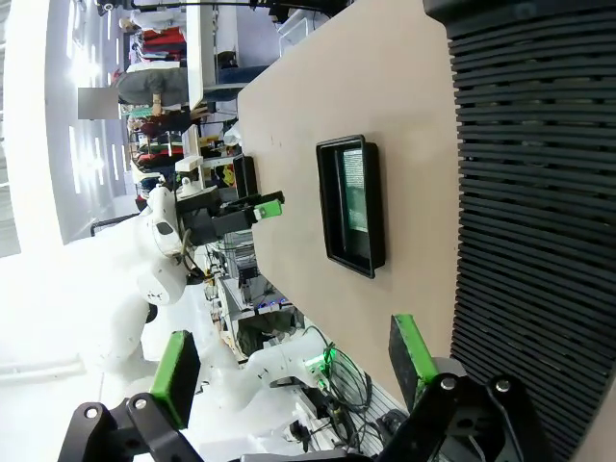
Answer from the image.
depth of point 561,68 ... 0.177 m
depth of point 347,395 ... 1.023 m
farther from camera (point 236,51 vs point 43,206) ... Point 236,51
